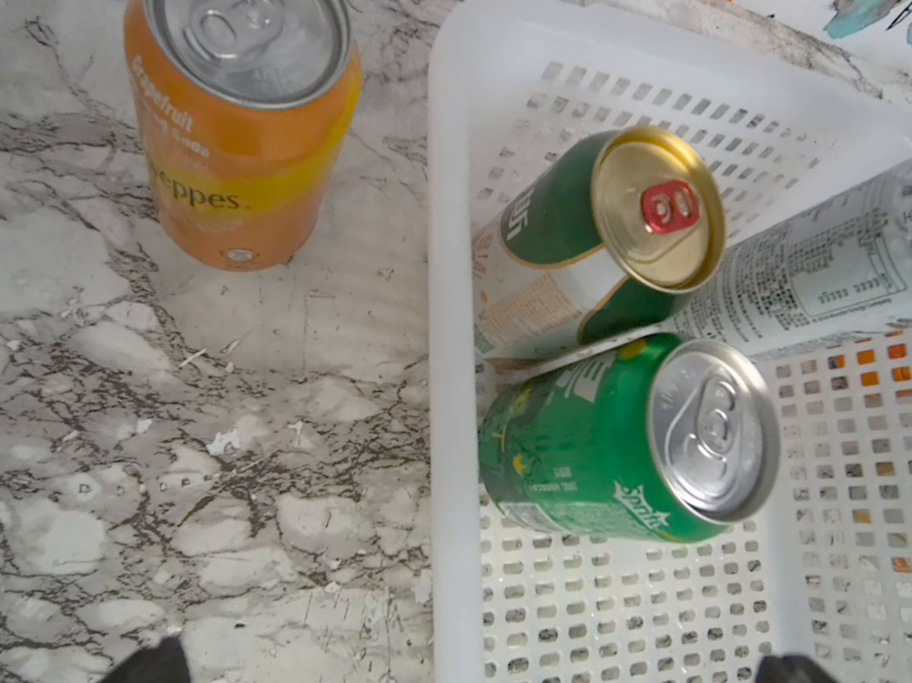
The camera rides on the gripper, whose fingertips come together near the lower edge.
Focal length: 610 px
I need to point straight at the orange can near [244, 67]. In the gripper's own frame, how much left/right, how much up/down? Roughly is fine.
Go 6cm to the left and 7cm up.
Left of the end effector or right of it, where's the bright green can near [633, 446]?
Right!
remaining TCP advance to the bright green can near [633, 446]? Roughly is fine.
Approximately 9cm.
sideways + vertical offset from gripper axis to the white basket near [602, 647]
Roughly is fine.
Move 6cm to the right and 17cm down.
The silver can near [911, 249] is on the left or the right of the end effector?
Hmm, right.
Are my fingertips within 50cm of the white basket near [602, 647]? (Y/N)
Y
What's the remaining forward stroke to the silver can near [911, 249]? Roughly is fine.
14cm ahead.
